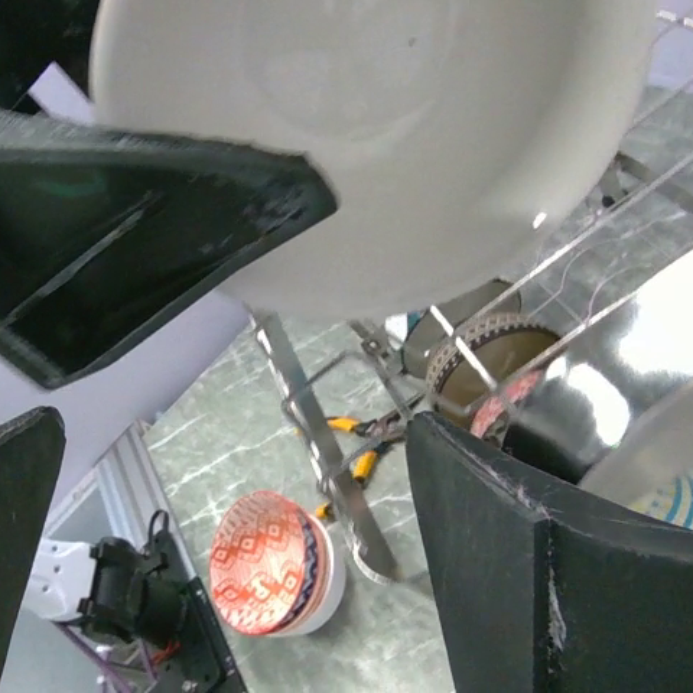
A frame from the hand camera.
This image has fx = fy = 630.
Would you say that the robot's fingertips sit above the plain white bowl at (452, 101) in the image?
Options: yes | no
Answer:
no
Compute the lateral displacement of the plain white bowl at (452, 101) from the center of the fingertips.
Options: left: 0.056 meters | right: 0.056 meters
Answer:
right: 0.056 meters
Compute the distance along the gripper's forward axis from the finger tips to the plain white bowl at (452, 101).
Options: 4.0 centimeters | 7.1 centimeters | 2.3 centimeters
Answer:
7.1 centimeters
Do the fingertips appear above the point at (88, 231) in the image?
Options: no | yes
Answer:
no
